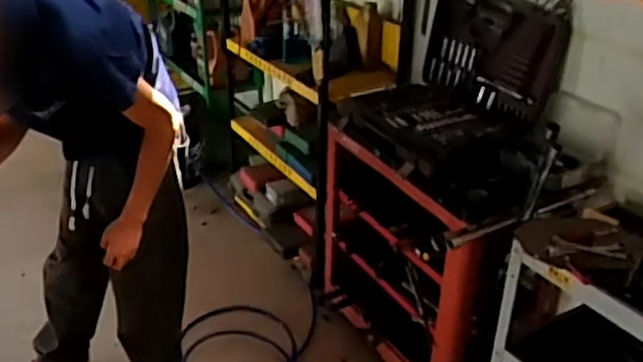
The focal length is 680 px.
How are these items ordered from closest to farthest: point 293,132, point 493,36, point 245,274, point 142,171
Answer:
point 142,171, point 493,36, point 293,132, point 245,274

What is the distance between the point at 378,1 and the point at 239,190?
93.8 cm

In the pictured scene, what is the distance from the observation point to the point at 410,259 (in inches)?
70.06

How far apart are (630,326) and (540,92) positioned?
57.7cm

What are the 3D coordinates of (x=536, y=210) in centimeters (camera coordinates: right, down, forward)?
(47.4, 6.7, 153.7)

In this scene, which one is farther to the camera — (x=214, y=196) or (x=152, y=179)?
(x=214, y=196)

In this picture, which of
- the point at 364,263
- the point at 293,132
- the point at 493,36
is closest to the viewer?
the point at 493,36

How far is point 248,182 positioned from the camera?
2.63m

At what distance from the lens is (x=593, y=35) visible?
1470mm

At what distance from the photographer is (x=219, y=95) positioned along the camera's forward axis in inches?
109.26

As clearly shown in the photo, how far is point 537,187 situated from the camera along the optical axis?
150.0 cm

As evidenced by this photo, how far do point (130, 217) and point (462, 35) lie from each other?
0.97 metres

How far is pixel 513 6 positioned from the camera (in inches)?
66.27

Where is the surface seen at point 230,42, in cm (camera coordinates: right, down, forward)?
(-33.6, -51.2, 250.5)

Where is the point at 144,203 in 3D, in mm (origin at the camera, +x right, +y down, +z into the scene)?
(-418, 53, 1576)

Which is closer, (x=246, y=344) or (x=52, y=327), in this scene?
(x=52, y=327)

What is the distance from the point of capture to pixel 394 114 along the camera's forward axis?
1752 mm

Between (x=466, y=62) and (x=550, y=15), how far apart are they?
0.897ft

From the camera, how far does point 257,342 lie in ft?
6.85

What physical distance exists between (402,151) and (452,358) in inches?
22.24

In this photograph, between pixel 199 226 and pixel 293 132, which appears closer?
pixel 293 132

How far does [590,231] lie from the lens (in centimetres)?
142.8

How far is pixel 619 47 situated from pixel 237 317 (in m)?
1.32
